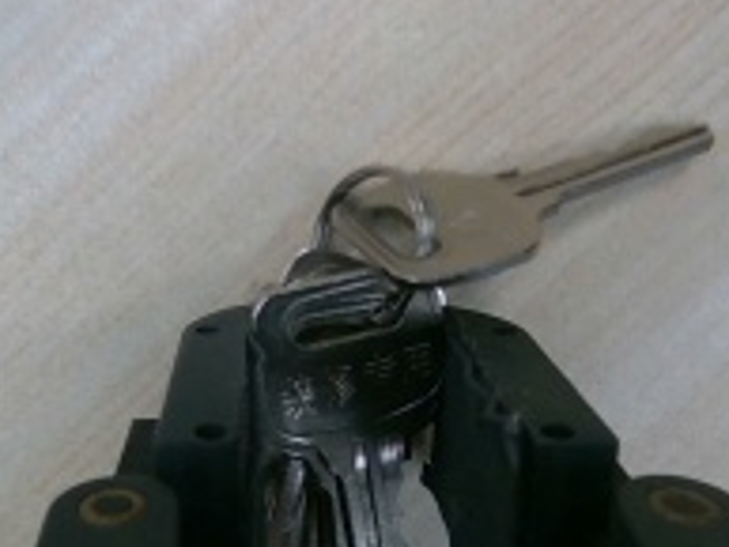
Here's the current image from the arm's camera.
### How far off is the spot at (523, 428) from whoever took this picture? Answer in a sentence.
The camera is separated from the spot at (523, 428) by 75 mm.

### Depth to the spot at (32, 345), please. Answer in a sentence.
From where the picture was taken, the spot at (32, 345) is about 108 mm away.

### Compute the depth of the spot at (194, 24) in camera coordinates. Answer in a sentence.
The estimated depth of the spot at (194, 24) from the camera is 110 mm.

